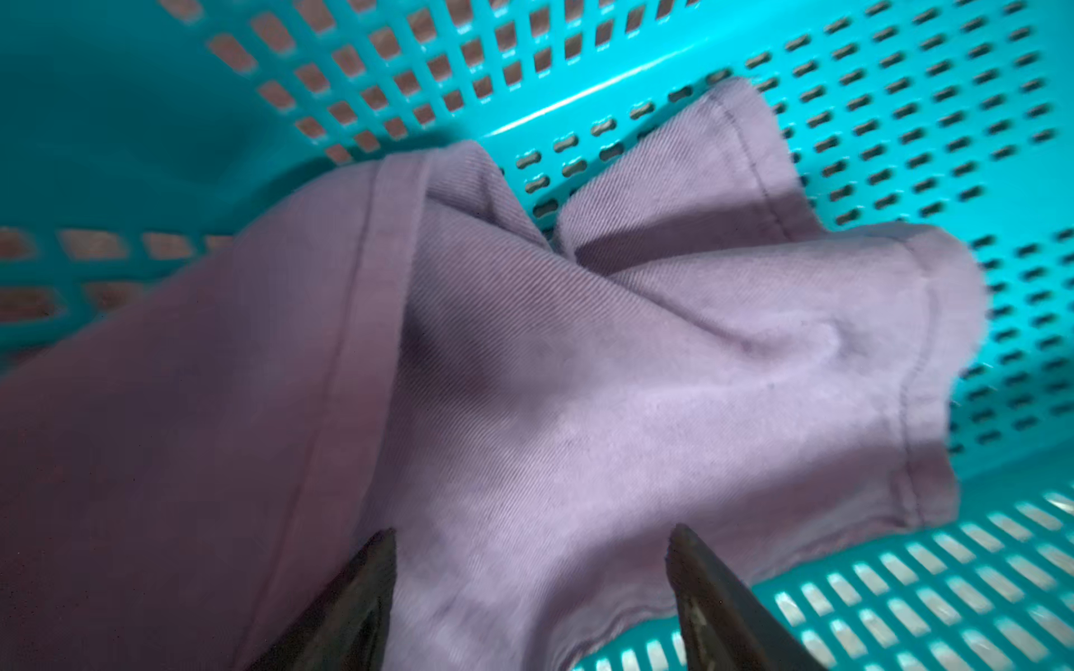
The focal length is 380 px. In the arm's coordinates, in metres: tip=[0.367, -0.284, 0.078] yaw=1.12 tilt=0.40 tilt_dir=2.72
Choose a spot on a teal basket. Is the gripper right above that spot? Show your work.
Teal basket: at (177, 108)
Where the gripper would land: (534, 488)
Error right in the image ~ -0.092 m
Error up in the image ~ 0.104 m
Image right, in the arm's axes = (cos(yaw), sin(yaw)) = (cos(1.12), sin(1.12)) = (0.436, 0.900)
Image up, in the arm's axes = (-sin(yaw), cos(yaw)) = (-0.900, 0.436)
Move = error right * image right + error up * image up = -0.092 * (0.436, 0.900) + 0.104 * (-0.900, 0.436) = (-0.134, -0.037) m
New position = tip + move = (0.367, -0.284) + (-0.134, -0.037) = (0.233, -0.321) m
Distance to move = sqrt((-0.134)**2 + (-0.037)**2) = 0.139 m
Lined up (within 0.02 m)? 0.139 >= 0.02, so no
